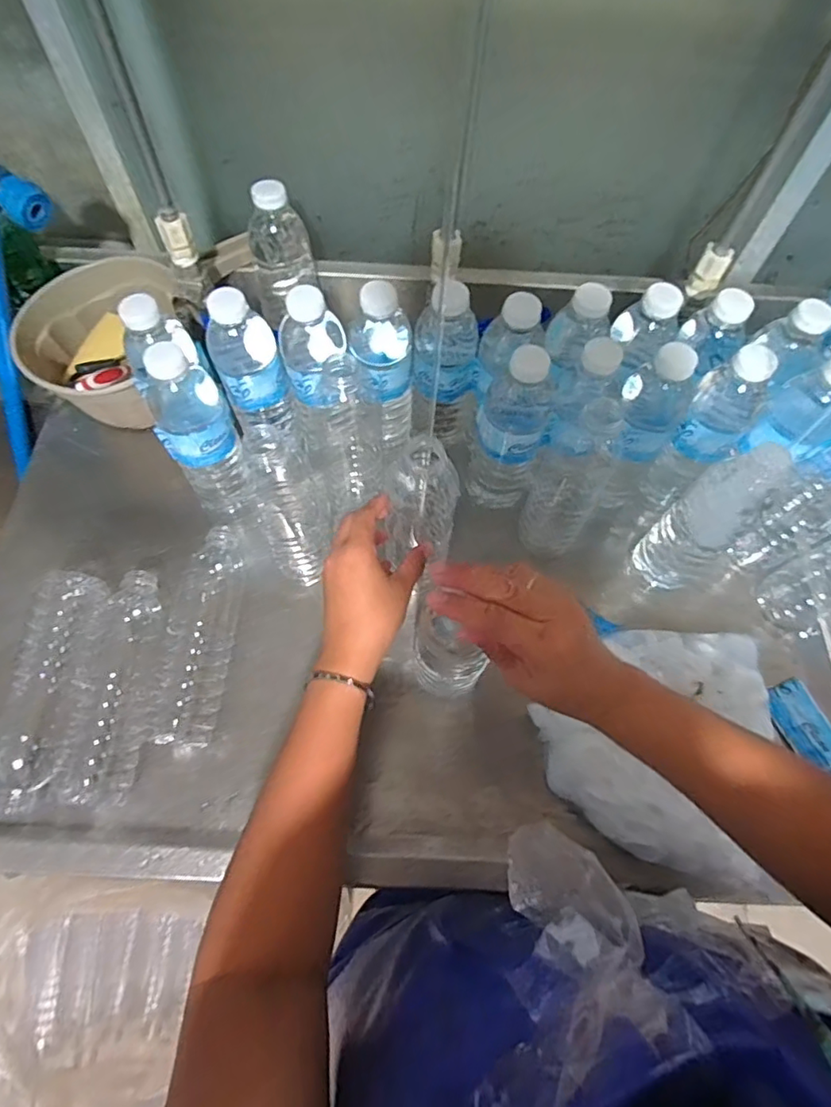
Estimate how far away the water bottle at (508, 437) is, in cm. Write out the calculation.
Edges: (532, 343), (487, 508)
True size ≈ 16.4 cm
Size in pixels = √((532 − 487)² + (508 − 343)²) = 171 px
Focal length ≈ 560 px
Distance = focal length × true size ÷ size in pixels = 560 × 16.4 ÷ 171 = 53.7 cm
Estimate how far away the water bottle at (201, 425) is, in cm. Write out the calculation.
Edges: (164, 342), (230, 526)
True size ≈ 18.2 cm
Size in pixels = √((230 − 164)² + (526 − 342)²) = 195 px
Distance = focal length × true size ÷ size in pixels = 560 × 18.2 ÷ 195 = 52.3 cm
